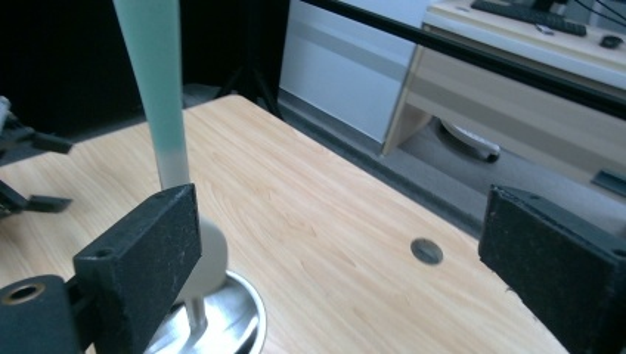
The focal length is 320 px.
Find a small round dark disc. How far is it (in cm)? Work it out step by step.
Pixel: (427, 251)
Opposite edges: (412, 241), (441, 260)
Apparent size = sqrt((441 - 412)**2 + (260 - 241)**2) = 35 px
True size ~ 4.9 cm
Distance = focal length * true size / apparent size = 320 * 4.9 / 35 = 44.8 cm
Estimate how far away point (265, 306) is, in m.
0.378
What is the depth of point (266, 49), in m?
1.698
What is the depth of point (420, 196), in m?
1.467
